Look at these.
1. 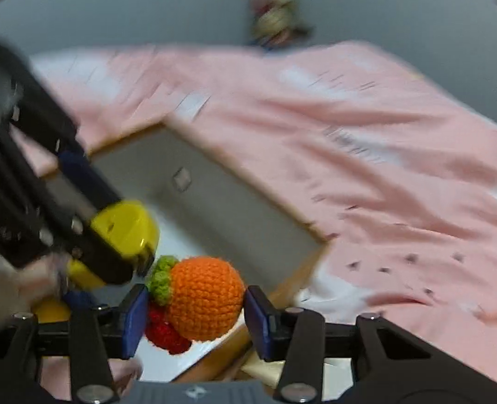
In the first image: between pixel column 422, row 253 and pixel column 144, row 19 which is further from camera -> Pixel column 144, row 19.
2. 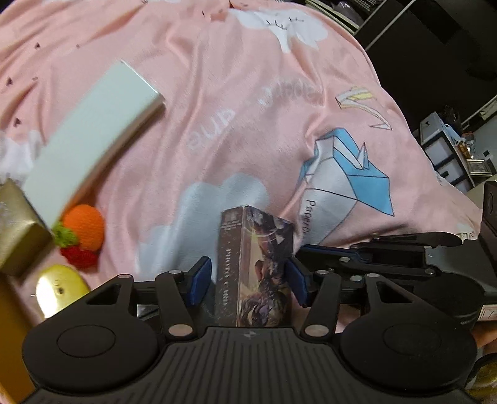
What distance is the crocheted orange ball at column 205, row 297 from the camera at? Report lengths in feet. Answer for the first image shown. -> 0.4 ft.
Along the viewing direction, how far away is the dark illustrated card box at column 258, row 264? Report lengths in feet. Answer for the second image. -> 0.4 ft.
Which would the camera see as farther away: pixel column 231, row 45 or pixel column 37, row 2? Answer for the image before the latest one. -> Pixel column 231, row 45.
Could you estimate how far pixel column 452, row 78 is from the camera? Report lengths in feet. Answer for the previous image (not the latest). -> 5.1 ft.
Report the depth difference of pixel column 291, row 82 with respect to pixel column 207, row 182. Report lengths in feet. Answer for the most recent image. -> 0.1 ft.
